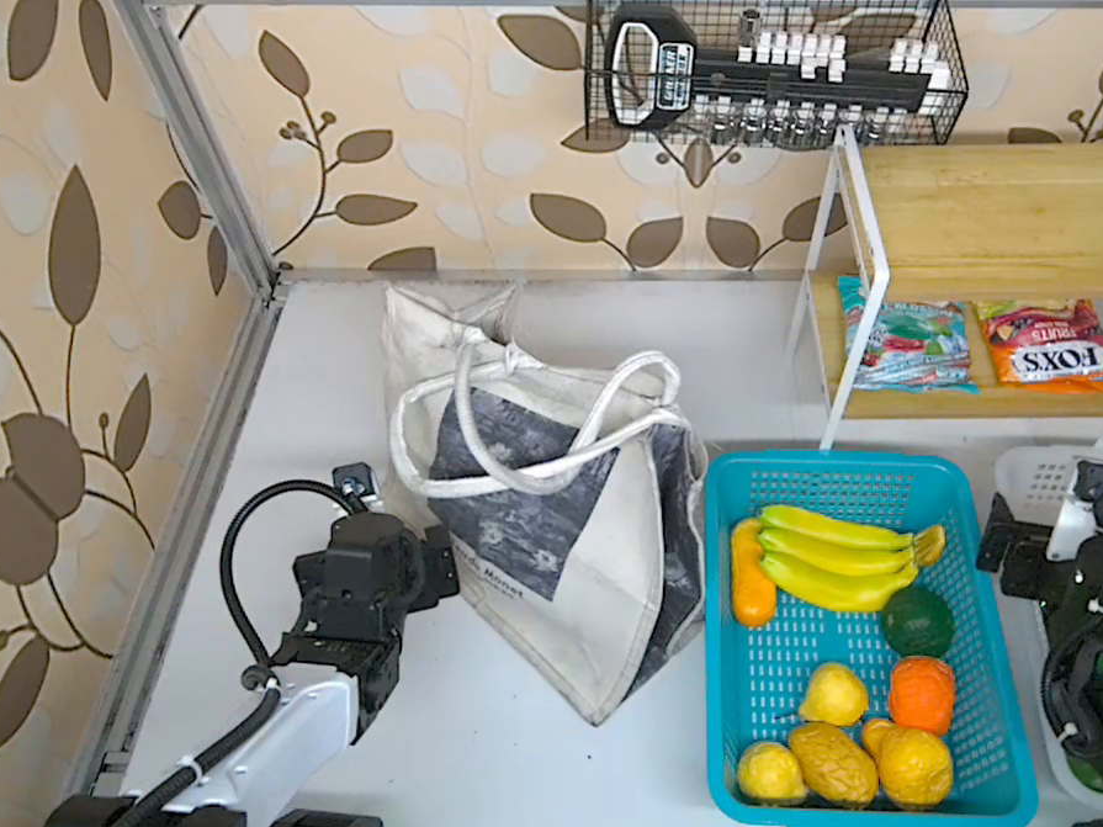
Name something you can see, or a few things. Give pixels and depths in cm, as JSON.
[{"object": "green avocado", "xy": [917, 621], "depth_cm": 85.4}, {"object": "green banana bunch", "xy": [817, 558], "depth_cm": 91.6}, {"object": "white wooden shelf rack", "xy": [937, 219], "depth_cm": 81.8}, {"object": "yellow round lemon", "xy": [916, 764], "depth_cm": 77.5}, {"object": "orange Fox's candy bag", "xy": [1039, 348], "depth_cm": 91.0}, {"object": "small yellow lemon", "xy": [768, 772], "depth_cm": 77.9}]
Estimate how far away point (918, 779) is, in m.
0.774
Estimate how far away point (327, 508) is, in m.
0.785
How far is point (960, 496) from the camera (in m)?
0.904
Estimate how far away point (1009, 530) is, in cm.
80.2
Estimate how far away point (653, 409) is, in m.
0.796
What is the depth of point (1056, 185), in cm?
84.7
